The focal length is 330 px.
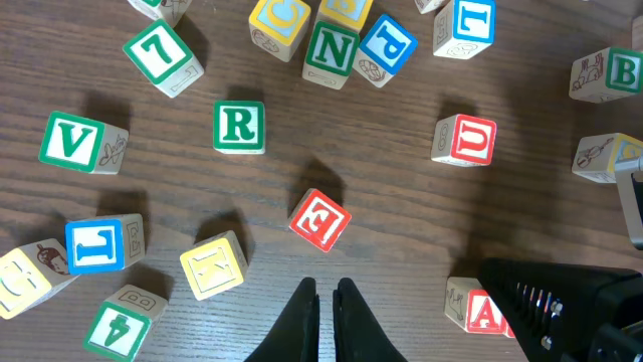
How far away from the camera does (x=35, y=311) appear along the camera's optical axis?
20.9cm

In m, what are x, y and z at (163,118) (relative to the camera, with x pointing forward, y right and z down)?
(0.220, -0.109, -0.043)

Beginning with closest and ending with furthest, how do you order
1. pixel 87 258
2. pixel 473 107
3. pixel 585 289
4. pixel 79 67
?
pixel 585 289
pixel 87 258
pixel 79 67
pixel 473 107

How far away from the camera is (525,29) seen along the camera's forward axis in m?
0.255

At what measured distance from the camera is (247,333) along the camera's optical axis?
228 millimetres

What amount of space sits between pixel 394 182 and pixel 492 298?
0.100 meters

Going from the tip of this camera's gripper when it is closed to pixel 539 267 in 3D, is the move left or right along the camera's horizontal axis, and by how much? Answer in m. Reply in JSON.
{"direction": "right", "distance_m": 0.124}

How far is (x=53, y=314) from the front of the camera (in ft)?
0.692

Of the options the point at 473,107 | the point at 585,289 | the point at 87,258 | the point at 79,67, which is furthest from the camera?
the point at 473,107

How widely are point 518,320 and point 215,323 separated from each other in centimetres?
19.4

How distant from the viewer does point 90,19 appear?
0.700 feet

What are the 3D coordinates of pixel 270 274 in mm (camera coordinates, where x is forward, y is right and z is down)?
(230, -37, 65)

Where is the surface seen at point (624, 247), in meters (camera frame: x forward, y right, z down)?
(0.268, 0.249, 0.055)

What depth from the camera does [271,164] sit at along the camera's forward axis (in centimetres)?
22.9

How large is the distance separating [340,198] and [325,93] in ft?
0.251

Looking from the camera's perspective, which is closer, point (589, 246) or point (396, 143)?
point (396, 143)

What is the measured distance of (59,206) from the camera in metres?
0.211

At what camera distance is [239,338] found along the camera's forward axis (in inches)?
8.93

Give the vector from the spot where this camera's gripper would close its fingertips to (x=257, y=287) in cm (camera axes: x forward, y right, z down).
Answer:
(13.3, -4.5, 4.0)

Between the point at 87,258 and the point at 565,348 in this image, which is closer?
the point at 565,348

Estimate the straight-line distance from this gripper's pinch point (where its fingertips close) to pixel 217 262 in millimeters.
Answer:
119

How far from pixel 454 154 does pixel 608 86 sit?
0.422 ft

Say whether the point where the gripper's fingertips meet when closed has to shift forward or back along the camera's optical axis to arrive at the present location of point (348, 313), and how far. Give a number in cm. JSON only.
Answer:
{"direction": "back", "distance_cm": 2.2}

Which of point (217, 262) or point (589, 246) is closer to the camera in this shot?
point (217, 262)

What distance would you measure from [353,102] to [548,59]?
164 mm

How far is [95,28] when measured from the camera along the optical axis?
21.4 centimetres

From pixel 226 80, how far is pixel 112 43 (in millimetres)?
78
